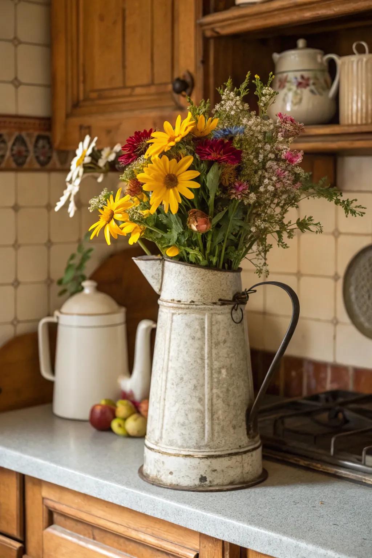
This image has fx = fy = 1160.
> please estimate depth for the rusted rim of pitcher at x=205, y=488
6.0 ft
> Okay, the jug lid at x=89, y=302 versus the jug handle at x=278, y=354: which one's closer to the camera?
the jug handle
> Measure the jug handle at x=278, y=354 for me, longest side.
0.8 ft
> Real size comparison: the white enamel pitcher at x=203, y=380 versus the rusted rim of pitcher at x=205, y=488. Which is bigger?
the white enamel pitcher
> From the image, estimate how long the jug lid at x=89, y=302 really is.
0.4 ft
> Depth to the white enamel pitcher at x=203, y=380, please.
6.1 ft
